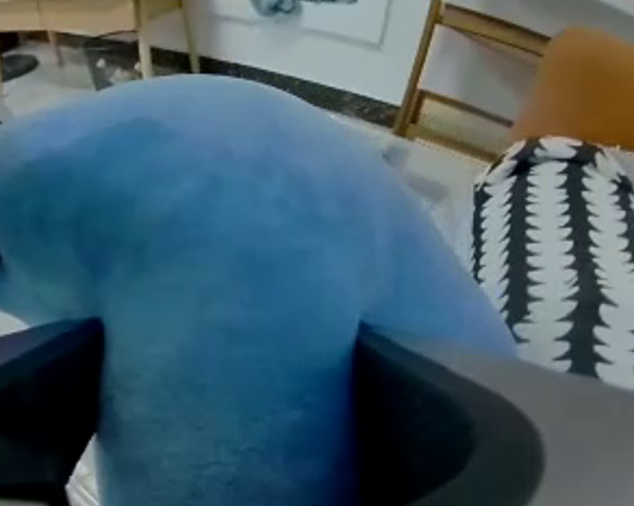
What depth does the camera see the spot at (146, 1) at?
~702 mm
Is the spot at (372, 85) located more distant from the camera compared to the spot at (216, 318)?
Yep
Which one is less deep in the scene, the spot at (391, 48) or the spot at (487, 209)?
The spot at (487, 209)
In three-dimensional space, how far apart are the spot at (391, 48) and the spot at (257, 14)?
~513 mm
how about the spot at (203, 5), is it farther than 400 mm from the camera
Yep
Say how far the spot at (203, 5) is from the spot at (372, 85).
~751 mm
